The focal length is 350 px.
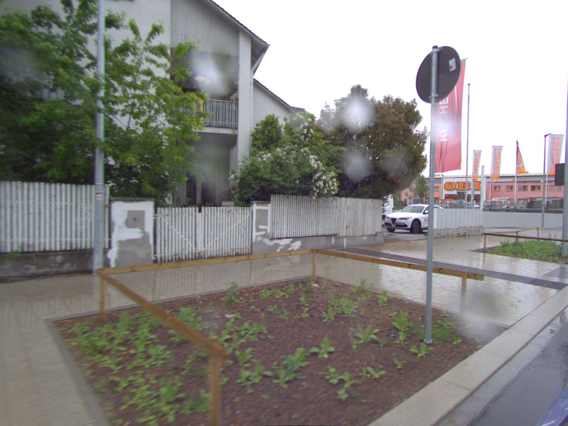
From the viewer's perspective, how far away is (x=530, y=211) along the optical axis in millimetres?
40672

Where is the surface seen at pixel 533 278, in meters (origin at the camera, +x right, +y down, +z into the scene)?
(5.42, 1.37, 7.48)

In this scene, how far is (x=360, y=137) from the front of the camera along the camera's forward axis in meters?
13.1

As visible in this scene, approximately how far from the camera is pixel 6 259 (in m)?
6.22

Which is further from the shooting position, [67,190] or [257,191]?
[257,191]

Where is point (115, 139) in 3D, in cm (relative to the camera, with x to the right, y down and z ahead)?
(-365, -154, 777)

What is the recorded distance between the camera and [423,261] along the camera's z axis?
358 inches

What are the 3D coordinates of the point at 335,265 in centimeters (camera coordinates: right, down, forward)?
(121, 117, 820)

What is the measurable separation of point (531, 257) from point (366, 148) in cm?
688

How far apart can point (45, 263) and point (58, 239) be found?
45cm

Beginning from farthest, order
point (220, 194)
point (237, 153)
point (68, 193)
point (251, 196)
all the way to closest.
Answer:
point (220, 194), point (237, 153), point (251, 196), point (68, 193)

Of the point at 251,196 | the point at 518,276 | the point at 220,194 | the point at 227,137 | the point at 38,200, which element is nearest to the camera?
the point at 38,200

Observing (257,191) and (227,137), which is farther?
(227,137)

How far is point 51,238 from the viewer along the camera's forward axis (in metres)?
6.60

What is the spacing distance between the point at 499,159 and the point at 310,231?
150 ft

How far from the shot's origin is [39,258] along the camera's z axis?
6432mm

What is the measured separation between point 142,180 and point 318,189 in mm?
4680

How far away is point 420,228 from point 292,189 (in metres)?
12.0

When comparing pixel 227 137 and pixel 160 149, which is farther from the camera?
pixel 227 137

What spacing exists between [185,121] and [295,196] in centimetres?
424

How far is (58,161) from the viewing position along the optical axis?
7364mm

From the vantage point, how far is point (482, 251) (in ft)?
38.0

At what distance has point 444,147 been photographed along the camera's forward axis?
1738cm
